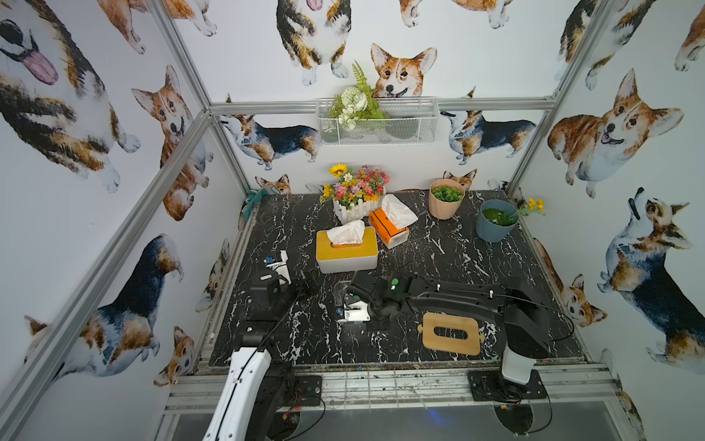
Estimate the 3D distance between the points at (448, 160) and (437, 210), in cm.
22.9
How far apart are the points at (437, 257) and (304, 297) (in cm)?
53.4
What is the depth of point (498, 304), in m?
0.467
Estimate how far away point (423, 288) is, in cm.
55.0
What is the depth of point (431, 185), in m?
1.105
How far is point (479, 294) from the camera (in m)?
0.495
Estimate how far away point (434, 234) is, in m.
1.103
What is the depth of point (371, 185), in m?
1.053
